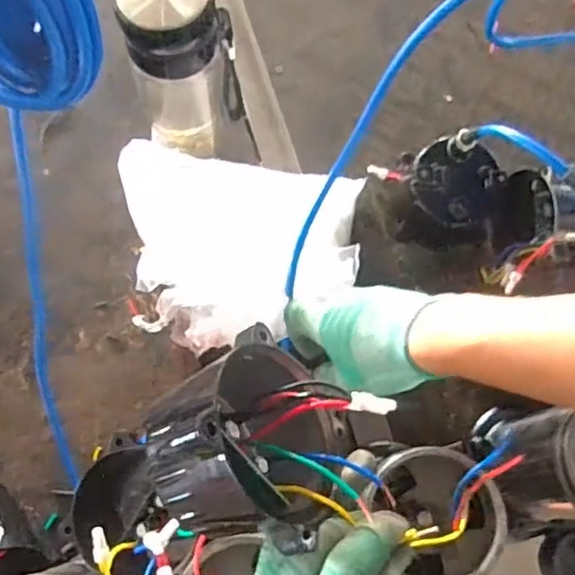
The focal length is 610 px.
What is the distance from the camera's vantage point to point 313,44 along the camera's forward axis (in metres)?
0.697

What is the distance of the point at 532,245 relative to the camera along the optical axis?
56.3cm

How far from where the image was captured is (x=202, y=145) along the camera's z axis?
586 mm

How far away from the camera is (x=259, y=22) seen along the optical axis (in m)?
0.706

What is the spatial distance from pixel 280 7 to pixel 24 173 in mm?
423

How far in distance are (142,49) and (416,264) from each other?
1.080 ft

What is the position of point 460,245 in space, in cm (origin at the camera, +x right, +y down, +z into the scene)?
(17.5, -4.0, 62.8)

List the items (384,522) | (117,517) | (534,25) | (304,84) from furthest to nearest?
(534,25) → (304,84) → (117,517) → (384,522)

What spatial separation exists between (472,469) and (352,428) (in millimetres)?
200

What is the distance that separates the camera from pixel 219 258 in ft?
1.876

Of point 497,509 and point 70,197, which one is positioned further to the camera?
point 70,197

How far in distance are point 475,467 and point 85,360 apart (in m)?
0.380

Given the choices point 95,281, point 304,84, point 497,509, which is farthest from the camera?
point 304,84

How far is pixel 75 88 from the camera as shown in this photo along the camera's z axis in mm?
306

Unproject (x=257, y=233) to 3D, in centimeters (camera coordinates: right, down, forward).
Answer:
(-2.7, -4.8, 57.3)

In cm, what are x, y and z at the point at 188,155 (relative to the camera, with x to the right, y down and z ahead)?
(-9.2, -12.0, 57.8)

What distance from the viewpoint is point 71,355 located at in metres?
0.581

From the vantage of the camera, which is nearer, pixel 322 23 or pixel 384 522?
pixel 384 522

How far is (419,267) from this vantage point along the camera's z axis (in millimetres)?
637

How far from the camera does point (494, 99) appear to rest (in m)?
0.681

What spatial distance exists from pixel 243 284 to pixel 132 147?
161mm

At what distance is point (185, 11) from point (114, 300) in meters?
0.269

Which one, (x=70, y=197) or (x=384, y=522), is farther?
(x=70, y=197)
